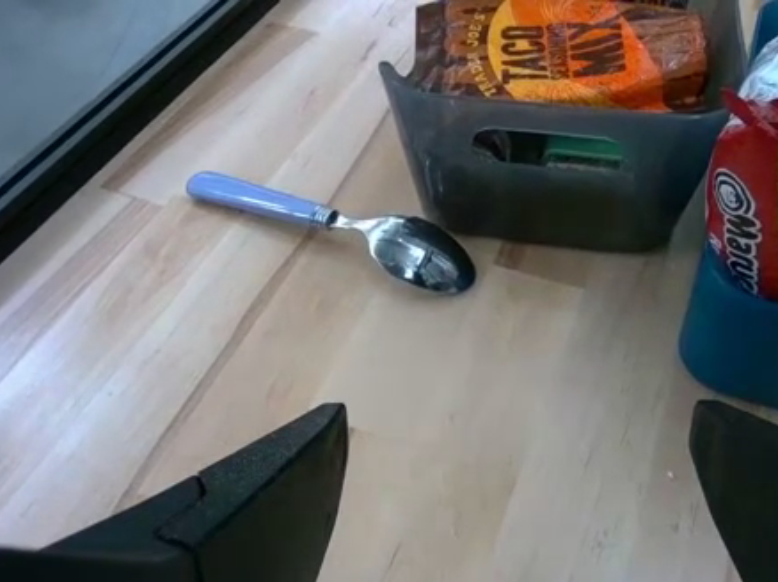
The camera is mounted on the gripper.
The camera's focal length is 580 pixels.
Which vertical way does the arm shift, in its camera's picture, to aim straight at the orange packet?
Answer:
up
Shift needed to aim at the blue-handled spoon, excluding any forward motion? Round it.
Answer:
0.07 m left, 0.01 m up
lateral delta fingertips to the orange packet
Round it.
Answer:
0.04 m right
Tool tip moves 0.4 m along its heading. Still short of the orange packet afterwards? Return a boolean.
Answer:
false
